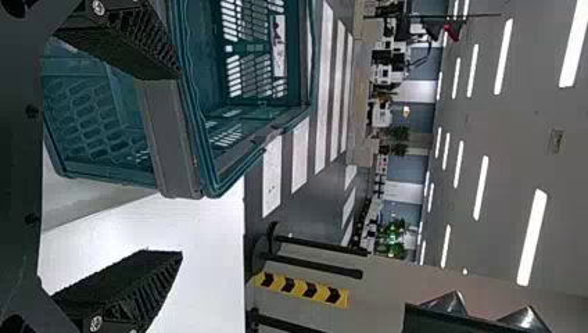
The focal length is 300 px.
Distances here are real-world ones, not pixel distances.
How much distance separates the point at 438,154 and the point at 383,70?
4.843 m

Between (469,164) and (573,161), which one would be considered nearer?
(573,161)

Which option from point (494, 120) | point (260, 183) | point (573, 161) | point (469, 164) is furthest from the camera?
point (469, 164)

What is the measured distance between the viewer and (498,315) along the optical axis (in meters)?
2.186

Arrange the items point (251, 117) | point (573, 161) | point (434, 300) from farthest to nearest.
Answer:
point (573, 161), point (434, 300), point (251, 117)

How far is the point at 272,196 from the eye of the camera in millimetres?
2791

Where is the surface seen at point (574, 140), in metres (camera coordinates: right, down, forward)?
(2.750, -0.239, 2.922)

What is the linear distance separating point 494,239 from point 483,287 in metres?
2.724

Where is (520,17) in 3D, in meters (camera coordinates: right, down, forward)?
(3.594, -2.348, 4.725)

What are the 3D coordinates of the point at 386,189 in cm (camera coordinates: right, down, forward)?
(432.5, 114.0, 1413.0)

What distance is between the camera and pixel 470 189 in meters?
6.482

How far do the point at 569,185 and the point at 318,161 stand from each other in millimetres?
2733

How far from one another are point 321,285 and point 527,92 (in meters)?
3.984

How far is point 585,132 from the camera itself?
277.7 centimetres

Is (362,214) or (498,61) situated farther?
(362,214)

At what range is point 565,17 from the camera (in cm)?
339.9

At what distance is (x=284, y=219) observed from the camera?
3.201 meters

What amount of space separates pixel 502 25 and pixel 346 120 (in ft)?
10.955

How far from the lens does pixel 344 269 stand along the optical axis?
7.599 ft

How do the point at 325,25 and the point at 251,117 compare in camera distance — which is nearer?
the point at 251,117

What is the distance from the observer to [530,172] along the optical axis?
12.445 feet

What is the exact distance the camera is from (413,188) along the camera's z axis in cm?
1364.0

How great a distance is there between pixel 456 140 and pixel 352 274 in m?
7.657
